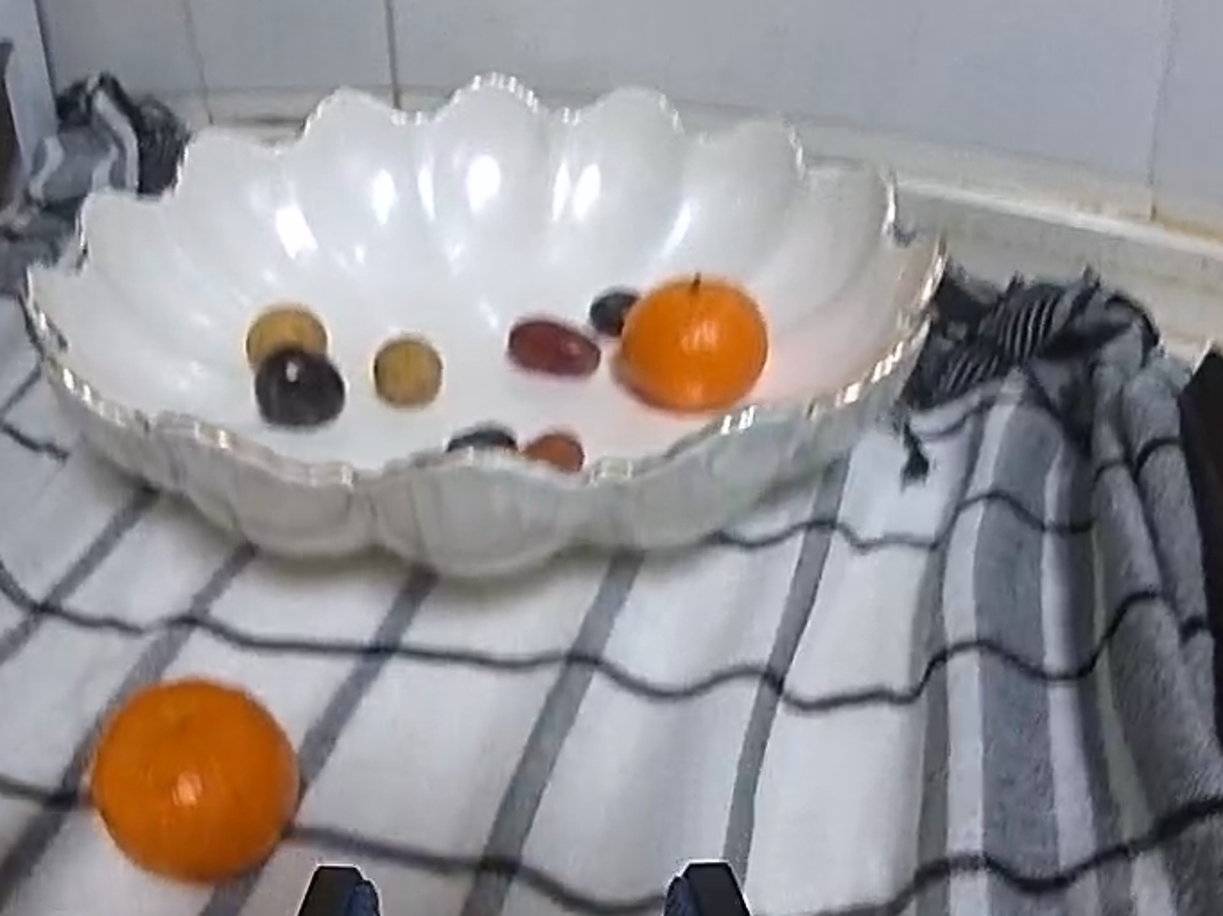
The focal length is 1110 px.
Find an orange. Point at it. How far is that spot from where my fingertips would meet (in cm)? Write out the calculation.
Where the fingertips would meet: pixel (529, 902), depth ≈ 12.9 cm
Orange: pixel (190, 777), depth ≈ 21.4 cm
Forward = object depth − fingertip depth = 21.4 − 12.9 = 8.5 cm
Right of the fingertips ≈ -6.7 cm
Down from the fingertips ≈ 0.0 cm
Distance = √(forward² + right² + down²) = √(8.5² + (-6.7)² + 0.0²) = 10.8 cm
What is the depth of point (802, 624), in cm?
27.5
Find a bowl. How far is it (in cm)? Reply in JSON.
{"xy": [459, 219], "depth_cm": 42.7}
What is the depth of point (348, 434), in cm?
34.4
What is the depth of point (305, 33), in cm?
46.1
